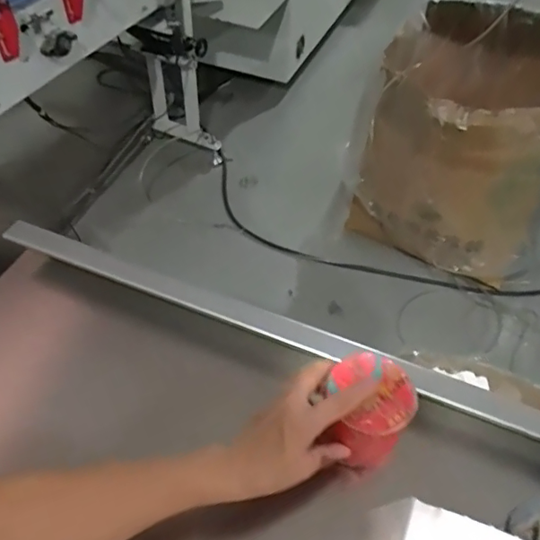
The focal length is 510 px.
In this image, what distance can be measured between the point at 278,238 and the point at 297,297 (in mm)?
366

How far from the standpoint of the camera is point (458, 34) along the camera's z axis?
1.786 meters

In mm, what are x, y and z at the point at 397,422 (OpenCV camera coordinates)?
(116, 138, 455)

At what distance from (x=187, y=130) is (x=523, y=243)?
141.8 centimetres

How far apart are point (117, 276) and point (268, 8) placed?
6.028 feet

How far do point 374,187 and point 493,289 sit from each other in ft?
1.954

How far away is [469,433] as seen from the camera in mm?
564

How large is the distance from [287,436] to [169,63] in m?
1.808

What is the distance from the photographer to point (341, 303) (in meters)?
1.772

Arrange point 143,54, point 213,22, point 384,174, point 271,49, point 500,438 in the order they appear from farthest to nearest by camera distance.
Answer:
point 271,49, point 213,22, point 143,54, point 384,174, point 500,438

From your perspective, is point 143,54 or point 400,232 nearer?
point 400,232

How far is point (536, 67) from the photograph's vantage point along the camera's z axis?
67.14 inches

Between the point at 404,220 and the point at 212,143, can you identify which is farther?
the point at 212,143

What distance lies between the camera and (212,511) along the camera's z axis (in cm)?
53.0

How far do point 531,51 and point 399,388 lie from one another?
163.6cm

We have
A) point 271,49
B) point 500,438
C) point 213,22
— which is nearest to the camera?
point 500,438

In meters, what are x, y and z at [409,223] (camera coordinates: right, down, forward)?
(0.451, -0.148, 1.636)

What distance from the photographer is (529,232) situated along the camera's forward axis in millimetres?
1534

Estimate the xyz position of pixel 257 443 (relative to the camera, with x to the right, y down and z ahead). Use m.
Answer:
(-0.010, 0.148, 0.426)

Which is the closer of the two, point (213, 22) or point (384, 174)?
point (384, 174)

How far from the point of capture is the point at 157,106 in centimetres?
215.0

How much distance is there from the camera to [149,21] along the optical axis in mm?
1652

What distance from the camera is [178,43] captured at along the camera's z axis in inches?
73.47
